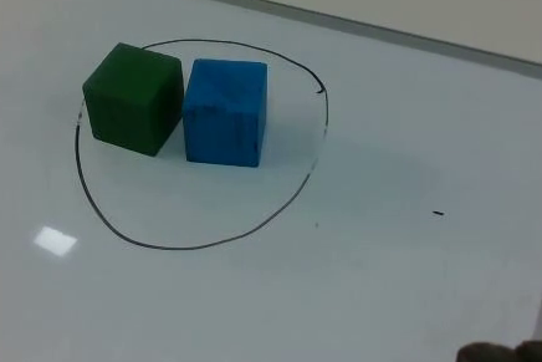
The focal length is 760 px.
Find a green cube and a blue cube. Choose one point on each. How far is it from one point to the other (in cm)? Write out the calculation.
Green cube: at (134, 90), depth: about 48.9 cm
Blue cube: at (228, 90), depth: about 48.2 cm
Difference across the image: about 6.0 cm
Depth difference = 48.9 - 48.2 = 0.7 cm
Straight-line distance = sqrt(difference across the image^2 + depth difference^2) = sqrt(6.0^2 + 0.7^2) = 6.0 cm
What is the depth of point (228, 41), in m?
0.60
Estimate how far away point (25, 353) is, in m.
0.42
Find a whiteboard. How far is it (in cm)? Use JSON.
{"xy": [429, 167], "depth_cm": 50.4}
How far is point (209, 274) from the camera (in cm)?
45.3
